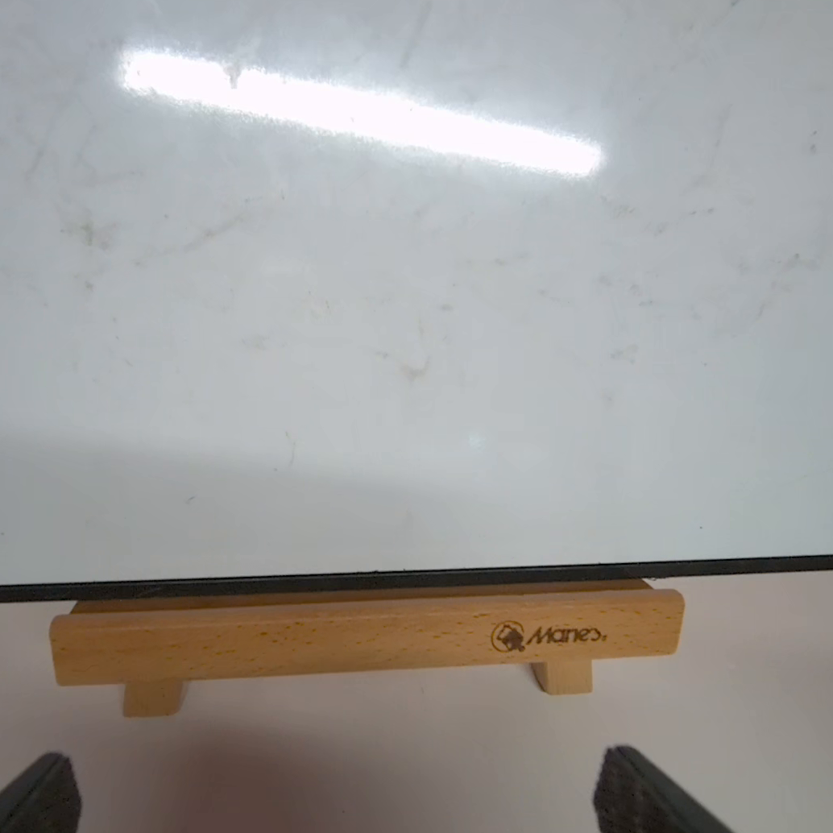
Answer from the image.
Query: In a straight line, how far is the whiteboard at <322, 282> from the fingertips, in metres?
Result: 0.115
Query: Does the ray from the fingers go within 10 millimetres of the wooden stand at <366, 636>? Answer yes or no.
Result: no
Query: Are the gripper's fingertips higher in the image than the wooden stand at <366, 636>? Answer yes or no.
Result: no
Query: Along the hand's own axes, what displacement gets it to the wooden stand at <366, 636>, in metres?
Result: right: 0.008, then down: 0.028, then forward: 0.062
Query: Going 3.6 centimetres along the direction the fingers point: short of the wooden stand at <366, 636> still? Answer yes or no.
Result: yes
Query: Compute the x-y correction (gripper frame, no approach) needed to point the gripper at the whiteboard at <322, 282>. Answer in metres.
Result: left: 0.004, then up: 0.063
